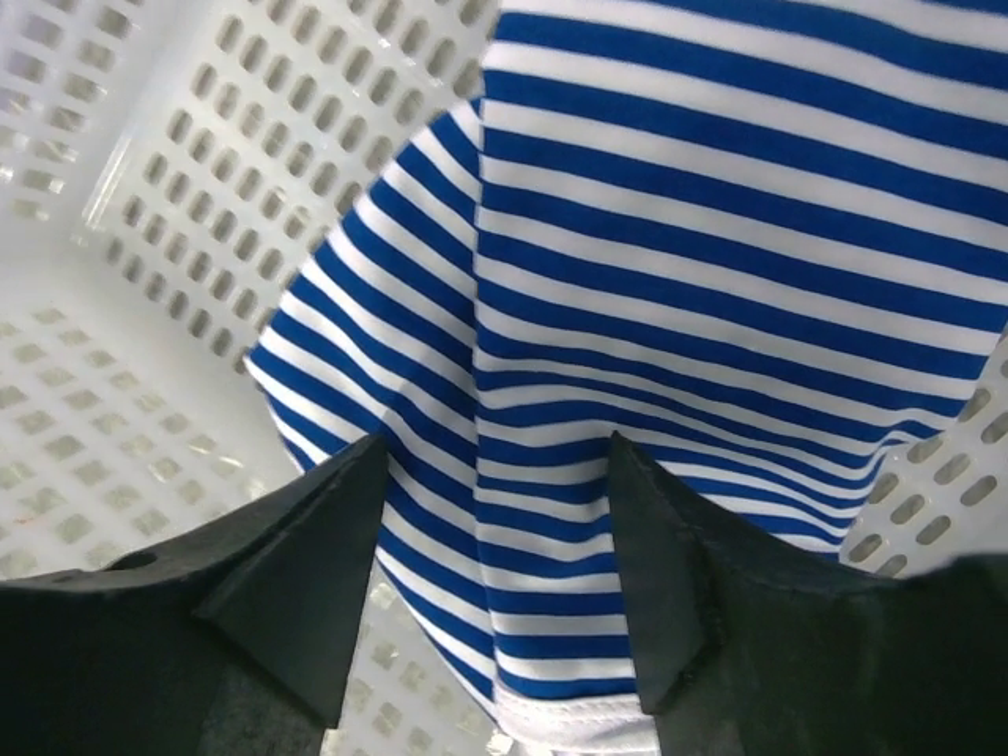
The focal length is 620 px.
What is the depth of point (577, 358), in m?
0.137
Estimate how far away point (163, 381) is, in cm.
19.6
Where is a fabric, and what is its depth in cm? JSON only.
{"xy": [704, 232], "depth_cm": 12.6}
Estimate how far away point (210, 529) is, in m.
0.090
